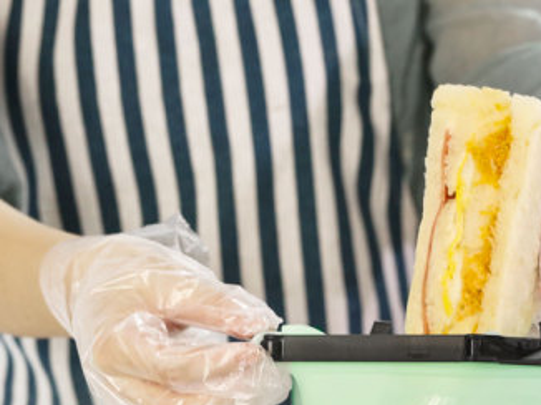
How far should the jaws open to grab the sandwich filling seen at x=467, y=221?
1) 12 mm
2) 30 mm
3) 19 mm
4) 47 mm
2

